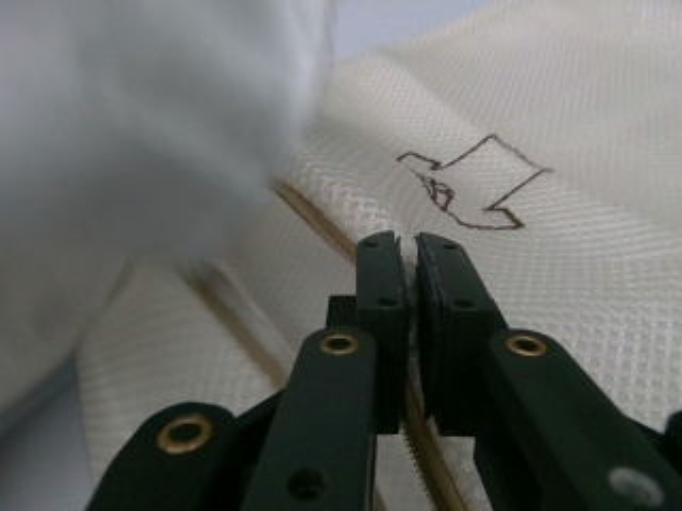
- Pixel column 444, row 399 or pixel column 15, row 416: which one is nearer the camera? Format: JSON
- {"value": "pixel column 444, row 399"}
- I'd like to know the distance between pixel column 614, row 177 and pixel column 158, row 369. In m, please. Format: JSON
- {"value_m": 0.186}
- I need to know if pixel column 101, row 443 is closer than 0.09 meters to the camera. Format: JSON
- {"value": false}
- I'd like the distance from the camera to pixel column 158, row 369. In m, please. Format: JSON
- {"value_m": 0.139}
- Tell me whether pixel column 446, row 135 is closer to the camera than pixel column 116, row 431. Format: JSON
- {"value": false}
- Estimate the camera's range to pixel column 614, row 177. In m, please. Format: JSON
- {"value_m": 0.187}
